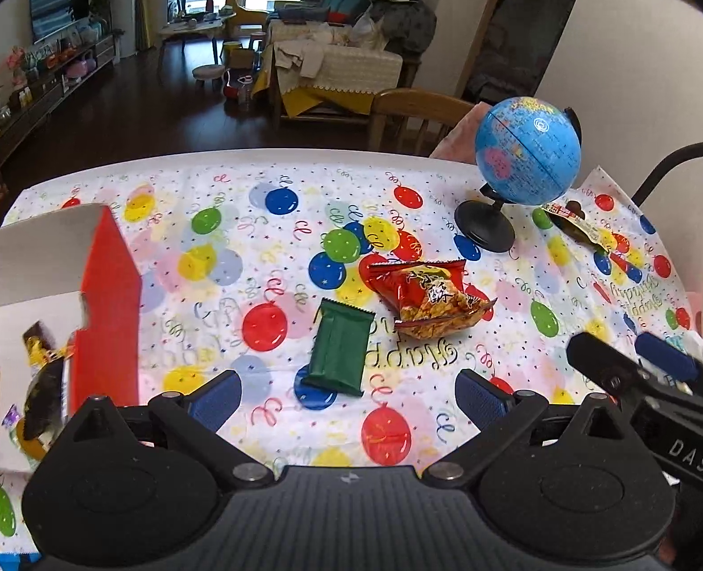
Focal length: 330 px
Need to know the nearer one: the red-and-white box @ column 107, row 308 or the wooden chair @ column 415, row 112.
Should be the red-and-white box.

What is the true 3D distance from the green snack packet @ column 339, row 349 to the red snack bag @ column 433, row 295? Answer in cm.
Around 9 centimeters.

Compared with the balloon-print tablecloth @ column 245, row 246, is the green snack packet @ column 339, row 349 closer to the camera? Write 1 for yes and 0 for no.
1

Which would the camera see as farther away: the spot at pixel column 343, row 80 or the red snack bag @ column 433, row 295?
That's the spot at pixel column 343, row 80.

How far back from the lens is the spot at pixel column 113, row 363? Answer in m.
Approximately 0.20 meters.

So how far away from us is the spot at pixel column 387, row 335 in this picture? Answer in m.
The depth is 0.32 meters.

